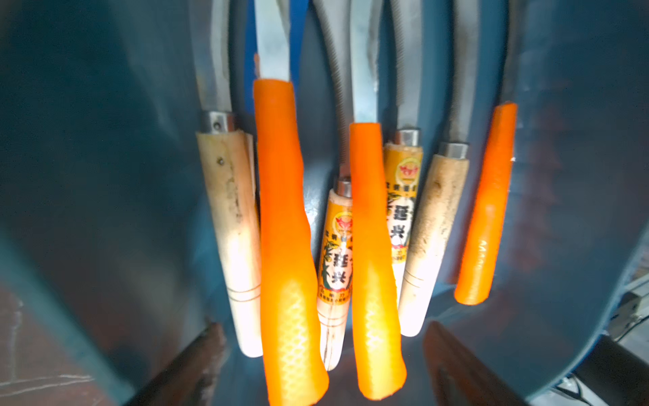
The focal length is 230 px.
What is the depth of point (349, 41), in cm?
10.3
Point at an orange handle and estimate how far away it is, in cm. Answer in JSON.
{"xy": [472, 291], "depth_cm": 18.6}
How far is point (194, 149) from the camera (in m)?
0.11
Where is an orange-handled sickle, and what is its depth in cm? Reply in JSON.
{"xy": [296, 374], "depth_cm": 11.1}
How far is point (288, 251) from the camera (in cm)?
10.1
